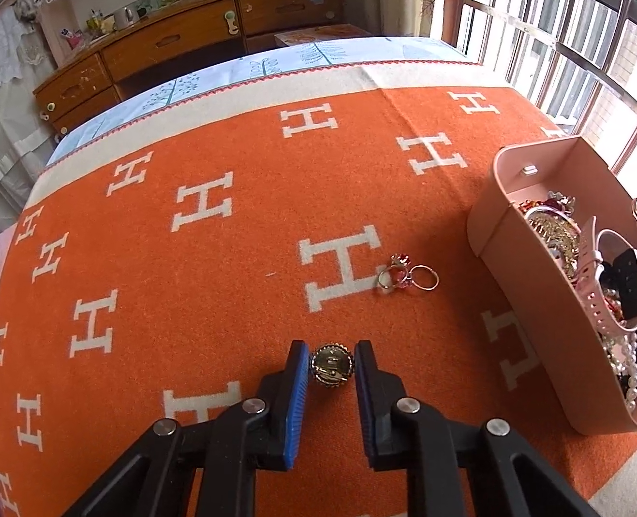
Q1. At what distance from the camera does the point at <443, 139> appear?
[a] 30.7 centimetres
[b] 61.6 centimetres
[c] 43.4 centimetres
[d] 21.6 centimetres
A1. [d] 21.6 centimetres

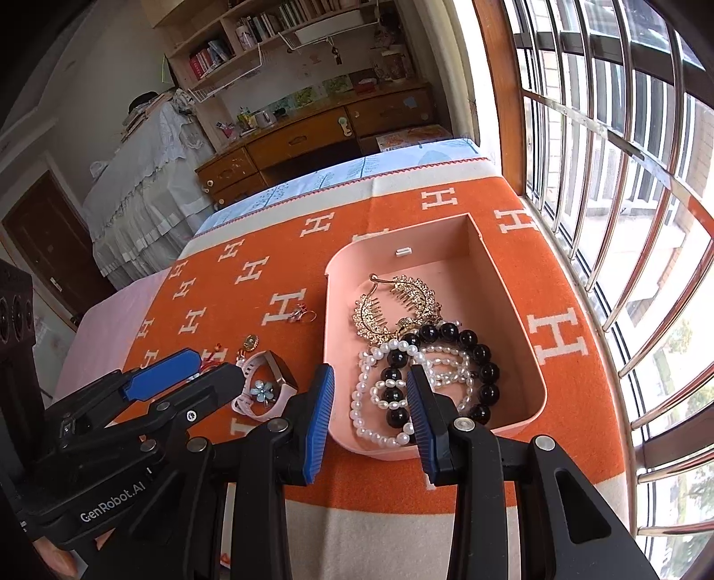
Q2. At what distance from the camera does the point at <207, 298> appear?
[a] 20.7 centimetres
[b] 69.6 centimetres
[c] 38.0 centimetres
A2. [c] 38.0 centimetres

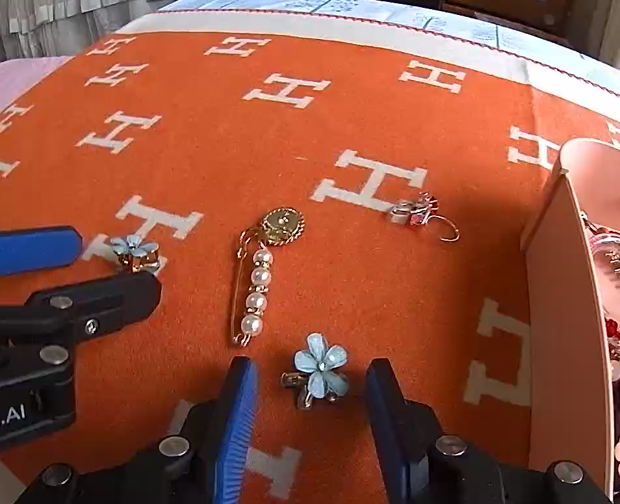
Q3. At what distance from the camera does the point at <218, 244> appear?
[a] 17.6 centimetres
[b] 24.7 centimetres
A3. [a] 17.6 centimetres

